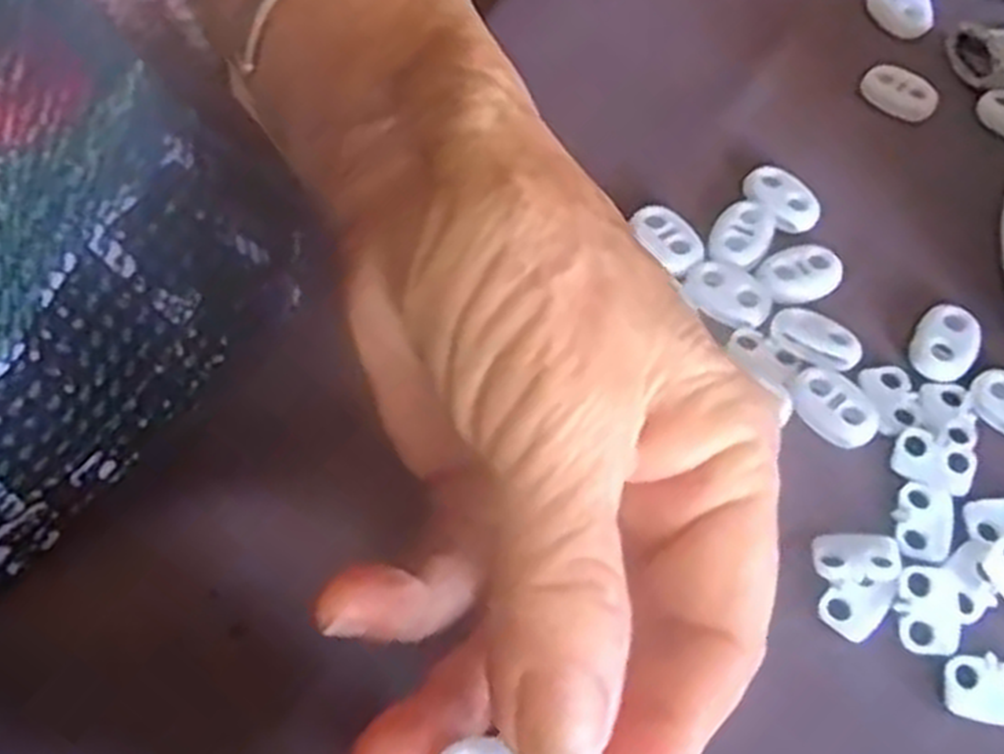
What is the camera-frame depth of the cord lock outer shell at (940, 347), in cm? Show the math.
Edge pixels: (944, 303), (944, 382)
Physical size parallel to the image plane ≈ 1.9 cm
Size in the image = 382 − 303 = 79 px
Focal length ≈ 1030 px
Distance = focal length × physical size / size in the image = 1030 × 1.9 / 79 = 24.8 cm
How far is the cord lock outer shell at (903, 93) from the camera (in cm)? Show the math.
Edge pixels: (863, 76), (935, 111)
Physical size parallel to the image plane ≈ 2.4 cm
Size in the image = √((935 − 863)² + (111 − 76)²) = 80 px
Distance = focal length × physical size / size in the image = 1030 × 2.4 / 80 = 30.9 cm
